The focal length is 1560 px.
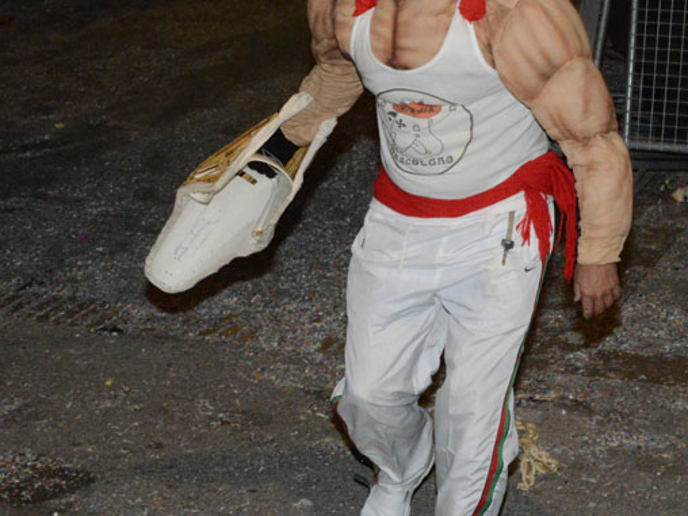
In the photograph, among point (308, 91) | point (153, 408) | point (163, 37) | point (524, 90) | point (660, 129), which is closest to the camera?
point (524, 90)

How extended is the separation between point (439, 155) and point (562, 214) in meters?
0.43

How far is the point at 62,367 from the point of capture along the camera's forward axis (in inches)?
238

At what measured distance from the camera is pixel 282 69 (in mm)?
10016

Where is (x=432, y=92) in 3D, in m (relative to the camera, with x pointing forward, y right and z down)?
(4.03, 0.23, -0.43)

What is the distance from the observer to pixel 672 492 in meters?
4.89

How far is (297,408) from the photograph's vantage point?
5629 mm

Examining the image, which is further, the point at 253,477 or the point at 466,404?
the point at 253,477

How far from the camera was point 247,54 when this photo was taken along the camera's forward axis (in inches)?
410

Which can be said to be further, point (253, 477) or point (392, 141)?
point (253, 477)

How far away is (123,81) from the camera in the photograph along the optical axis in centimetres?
996

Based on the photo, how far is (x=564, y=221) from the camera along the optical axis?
14.1 feet

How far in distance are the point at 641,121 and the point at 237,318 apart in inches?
92.7

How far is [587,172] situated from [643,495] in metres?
1.34

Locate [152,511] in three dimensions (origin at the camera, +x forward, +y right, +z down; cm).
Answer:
(495, -59, 79)

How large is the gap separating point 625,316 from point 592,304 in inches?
85.3

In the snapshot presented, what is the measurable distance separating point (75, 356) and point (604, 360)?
2.04m

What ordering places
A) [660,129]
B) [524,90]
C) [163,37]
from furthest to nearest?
[163,37] → [660,129] → [524,90]

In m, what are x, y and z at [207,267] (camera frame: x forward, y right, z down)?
(4.62, -0.40, 0.03)

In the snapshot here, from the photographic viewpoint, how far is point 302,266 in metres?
6.93

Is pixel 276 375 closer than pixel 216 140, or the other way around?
pixel 276 375

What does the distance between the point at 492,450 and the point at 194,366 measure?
2052 mm

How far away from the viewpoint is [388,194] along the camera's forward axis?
4309mm
